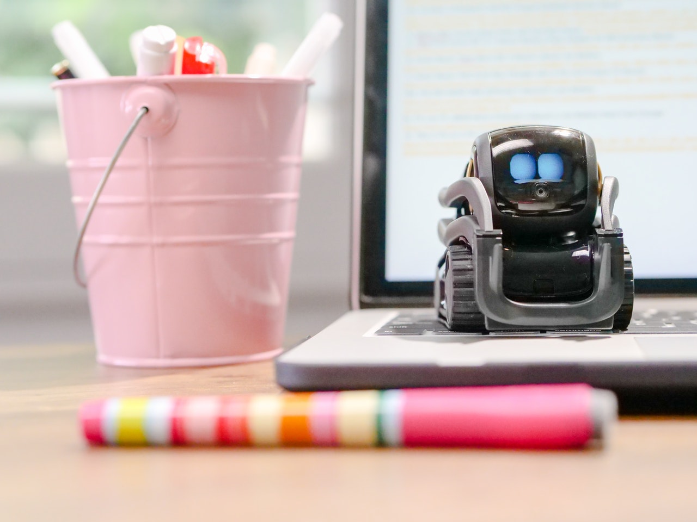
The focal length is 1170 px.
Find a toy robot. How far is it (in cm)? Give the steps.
Pixel: (533, 238)
Endpoints: (525, 126), (540, 330)
Apparent size = sqrt((540 - 525)^2 + (330 - 126)^2) = 205 px
Physical size: about 6.6 cm
Distance = focal length * physical size / apparent size = 1170 * 6.6 / 205 = 37.7 cm
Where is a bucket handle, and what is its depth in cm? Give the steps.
Pixel: (99, 192)
Endpoints: (75, 280), (144, 106)
Apparent size = sqrt((144 - 75)^2 + (280 - 106)^2) = 187 px
Physical size: about 6.9 cm
Distance = focal length * physical size / apparent size = 1170 * 6.9 / 187 = 43.2 cm
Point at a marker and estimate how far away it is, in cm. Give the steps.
Pixel: (364, 417)
Endpoints: (79, 417), (615, 413)
Apparent size = sqrt((615 - 79)^2 + (417 - 413)^2) = 536 px
Physical size: about 14.0 cm
Distance = focal length * physical size / apparent size = 1170 * 14.0 / 536 = 30.6 cm
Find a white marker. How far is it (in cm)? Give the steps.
Pixel: (313, 46)
Endpoints: (291, 75), (337, 16)
Apparent size = sqrt((337 - 291)^2 + (75 - 16)^2) = 75 px
Physical size: about 3.0 cm
Distance = focal length * physical size / apparent size = 1170 * 3.0 / 75 = 46.8 cm
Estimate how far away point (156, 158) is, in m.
0.436
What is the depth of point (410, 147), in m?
0.510
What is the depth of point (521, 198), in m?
0.380
